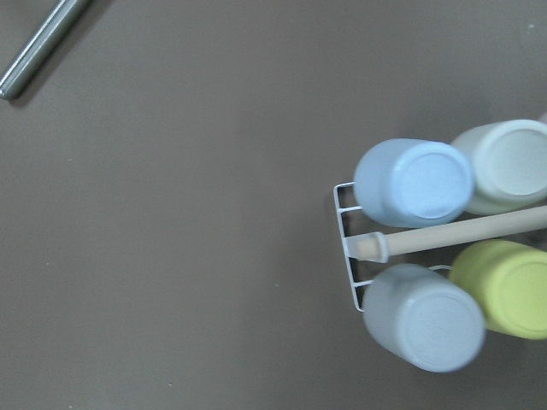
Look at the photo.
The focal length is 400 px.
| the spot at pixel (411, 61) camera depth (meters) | 0.439 |
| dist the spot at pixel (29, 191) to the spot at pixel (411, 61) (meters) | 0.460 |
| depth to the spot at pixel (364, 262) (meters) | 0.424 |
